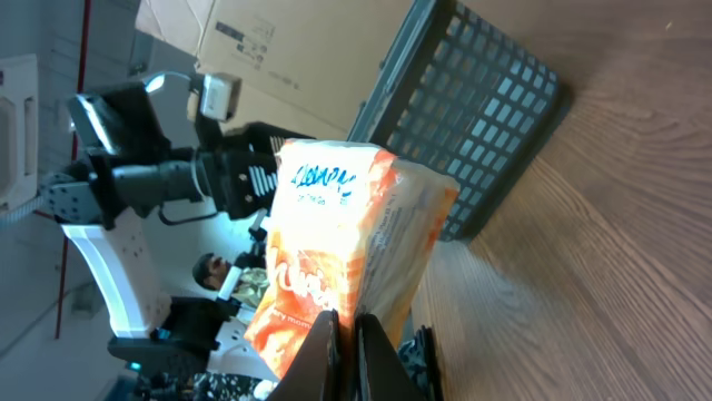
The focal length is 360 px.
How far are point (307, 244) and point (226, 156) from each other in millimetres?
258

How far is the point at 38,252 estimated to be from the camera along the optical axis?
15.146ft

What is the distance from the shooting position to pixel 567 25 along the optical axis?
26.73 inches

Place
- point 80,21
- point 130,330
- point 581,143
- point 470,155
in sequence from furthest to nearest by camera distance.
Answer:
point 80,21 > point 470,155 > point 581,143 > point 130,330

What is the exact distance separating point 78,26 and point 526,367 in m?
5.408

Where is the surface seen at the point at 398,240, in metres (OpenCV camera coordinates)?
(0.013, 0.011, 0.100)

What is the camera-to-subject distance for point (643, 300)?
0.342 meters

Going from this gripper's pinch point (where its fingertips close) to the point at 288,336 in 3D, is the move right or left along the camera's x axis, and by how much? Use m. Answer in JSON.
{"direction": "left", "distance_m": 0.018}

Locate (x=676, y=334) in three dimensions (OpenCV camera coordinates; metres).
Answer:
(0.277, 0.116, 0.306)

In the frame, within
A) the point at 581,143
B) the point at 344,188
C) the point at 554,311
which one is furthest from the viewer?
the point at 581,143

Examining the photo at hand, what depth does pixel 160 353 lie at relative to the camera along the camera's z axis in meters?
0.478

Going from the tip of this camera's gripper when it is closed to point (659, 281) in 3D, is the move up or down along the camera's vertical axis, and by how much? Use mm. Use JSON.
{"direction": "down", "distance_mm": 42}

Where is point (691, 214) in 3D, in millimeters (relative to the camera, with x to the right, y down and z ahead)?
(318, 14, 336)

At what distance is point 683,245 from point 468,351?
32.1 cm

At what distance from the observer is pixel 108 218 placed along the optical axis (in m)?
0.391

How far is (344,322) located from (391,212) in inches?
1.20

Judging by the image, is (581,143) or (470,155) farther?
(470,155)

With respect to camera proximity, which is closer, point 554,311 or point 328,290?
point 328,290

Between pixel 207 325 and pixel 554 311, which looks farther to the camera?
pixel 207 325

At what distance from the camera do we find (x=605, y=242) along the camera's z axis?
40.8cm

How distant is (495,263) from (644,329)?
25.9 cm

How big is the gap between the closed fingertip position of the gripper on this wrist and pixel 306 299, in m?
0.015

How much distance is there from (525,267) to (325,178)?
0.499m

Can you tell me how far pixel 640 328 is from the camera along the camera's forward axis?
1.100ft

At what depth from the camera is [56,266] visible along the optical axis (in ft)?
16.312

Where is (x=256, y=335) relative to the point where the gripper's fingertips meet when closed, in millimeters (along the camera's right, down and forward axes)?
(-29, 6, 13)

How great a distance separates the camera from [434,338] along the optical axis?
0.663m
